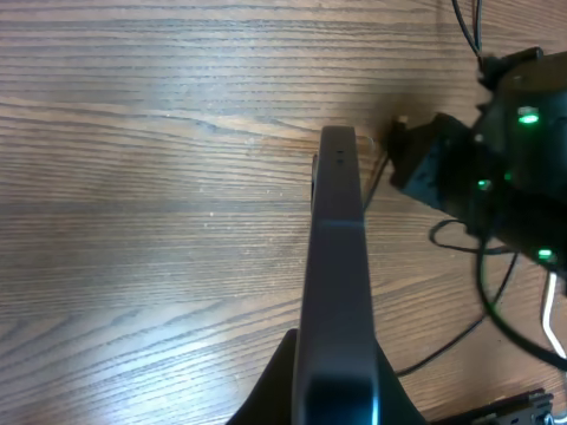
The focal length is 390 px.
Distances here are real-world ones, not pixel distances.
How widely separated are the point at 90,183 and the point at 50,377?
0.159m

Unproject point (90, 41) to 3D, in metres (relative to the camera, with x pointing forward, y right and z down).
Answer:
(0.285, -0.138, -0.122)

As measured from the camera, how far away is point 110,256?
31.6 cm

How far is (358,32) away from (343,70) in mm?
38

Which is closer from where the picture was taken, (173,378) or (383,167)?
(173,378)

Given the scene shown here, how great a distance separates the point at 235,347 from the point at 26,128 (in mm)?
247

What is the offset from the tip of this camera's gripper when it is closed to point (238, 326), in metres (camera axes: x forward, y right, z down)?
(0.270, -0.048, 0.073)

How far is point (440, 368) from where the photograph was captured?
471 millimetres

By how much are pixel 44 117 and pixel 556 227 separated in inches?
13.39

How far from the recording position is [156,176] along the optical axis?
12.46 inches

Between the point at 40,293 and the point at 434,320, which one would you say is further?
the point at 434,320

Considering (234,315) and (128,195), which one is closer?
(128,195)

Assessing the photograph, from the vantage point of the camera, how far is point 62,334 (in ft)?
1.034

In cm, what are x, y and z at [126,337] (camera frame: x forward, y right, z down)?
(33.2, -13.1, 10.5)

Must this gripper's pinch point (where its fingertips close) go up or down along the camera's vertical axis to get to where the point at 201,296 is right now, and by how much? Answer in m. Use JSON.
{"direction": "down", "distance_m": 0.041}

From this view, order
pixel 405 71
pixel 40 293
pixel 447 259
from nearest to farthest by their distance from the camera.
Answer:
pixel 40 293 < pixel 405 71 < pixel 447 259

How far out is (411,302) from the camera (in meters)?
0.434

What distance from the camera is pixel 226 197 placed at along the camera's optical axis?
0.338 metres

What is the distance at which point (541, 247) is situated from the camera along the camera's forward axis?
209 mm

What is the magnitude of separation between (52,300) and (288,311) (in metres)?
0.199

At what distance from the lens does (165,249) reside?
33.0 cm

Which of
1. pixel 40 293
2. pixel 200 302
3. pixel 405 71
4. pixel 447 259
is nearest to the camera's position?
pixel 40 293

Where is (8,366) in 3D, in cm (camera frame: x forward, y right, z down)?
(30.6, -20.8, 11.7)

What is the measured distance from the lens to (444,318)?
1.499 ft

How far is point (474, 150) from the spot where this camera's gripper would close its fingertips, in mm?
231

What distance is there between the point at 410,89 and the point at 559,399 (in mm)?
567

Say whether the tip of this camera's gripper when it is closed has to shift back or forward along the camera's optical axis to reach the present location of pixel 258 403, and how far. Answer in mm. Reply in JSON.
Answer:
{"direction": "back", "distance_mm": 36}
